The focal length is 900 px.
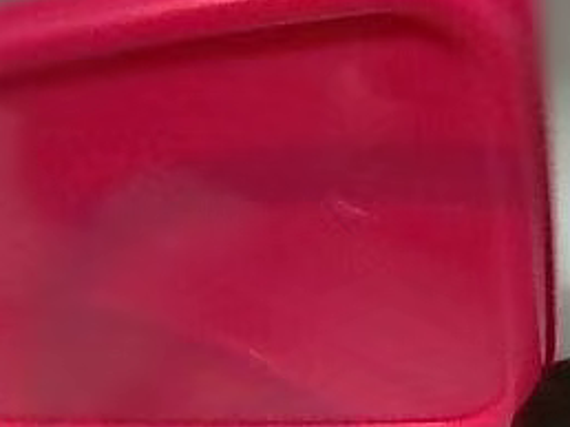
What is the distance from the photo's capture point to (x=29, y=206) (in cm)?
10.1

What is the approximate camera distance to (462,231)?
3.73 inches

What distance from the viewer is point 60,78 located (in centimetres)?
9.2

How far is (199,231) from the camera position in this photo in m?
0.099

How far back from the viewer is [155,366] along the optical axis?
0.110 m

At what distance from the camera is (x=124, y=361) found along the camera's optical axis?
11.0 centimetres

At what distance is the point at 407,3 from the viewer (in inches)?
3.24

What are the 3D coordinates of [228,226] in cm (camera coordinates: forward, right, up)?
(9.8, -0.6, -0.2)

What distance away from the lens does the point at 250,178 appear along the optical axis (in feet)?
0.310

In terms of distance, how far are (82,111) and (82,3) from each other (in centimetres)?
1.1

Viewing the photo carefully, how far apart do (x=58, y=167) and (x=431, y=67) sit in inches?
1.61

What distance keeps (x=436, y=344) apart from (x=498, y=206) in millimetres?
19

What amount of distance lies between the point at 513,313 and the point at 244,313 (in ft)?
0.098

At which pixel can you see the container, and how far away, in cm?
[180, 200], 9.7 cm

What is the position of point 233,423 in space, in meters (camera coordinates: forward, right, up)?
(0.115, -0.007, -0.027)

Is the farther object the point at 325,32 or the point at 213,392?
the point at 213,392
